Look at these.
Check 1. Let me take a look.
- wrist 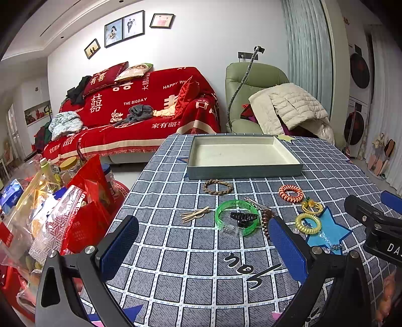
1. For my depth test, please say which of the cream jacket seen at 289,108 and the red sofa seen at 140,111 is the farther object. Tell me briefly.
The red sofa, by depth.
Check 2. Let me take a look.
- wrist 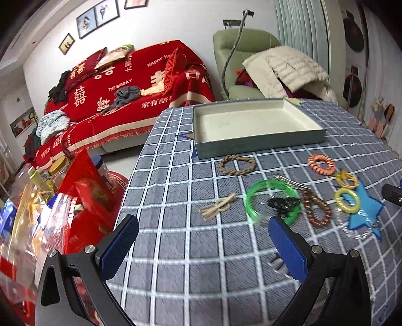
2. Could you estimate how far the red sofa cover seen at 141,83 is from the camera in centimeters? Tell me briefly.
131.3 centimeters, roughly.
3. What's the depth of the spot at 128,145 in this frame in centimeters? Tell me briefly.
Depth: 119.4 centimeters.
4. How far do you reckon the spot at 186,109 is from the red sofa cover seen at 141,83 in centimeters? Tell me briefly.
I get 121.7 centimeters.
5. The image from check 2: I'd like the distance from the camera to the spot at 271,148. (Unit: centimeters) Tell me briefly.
Maybe 27.6 centimeters.
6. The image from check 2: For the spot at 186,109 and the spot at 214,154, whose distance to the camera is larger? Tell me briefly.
Probably the spot at 186,109.
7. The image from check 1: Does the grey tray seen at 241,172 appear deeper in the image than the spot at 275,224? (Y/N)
Y
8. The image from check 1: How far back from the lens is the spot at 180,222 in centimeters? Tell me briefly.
It's about 25.5 centimeters away.
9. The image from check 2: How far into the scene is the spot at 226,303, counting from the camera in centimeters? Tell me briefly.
I'd say 11.3 centimeters.
